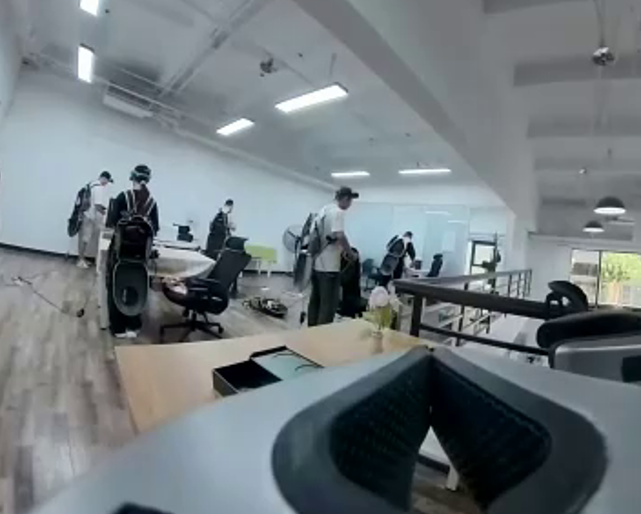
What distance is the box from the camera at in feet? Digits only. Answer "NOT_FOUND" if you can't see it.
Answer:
2.7
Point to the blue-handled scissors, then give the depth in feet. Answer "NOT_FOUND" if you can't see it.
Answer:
NOT_FOUND
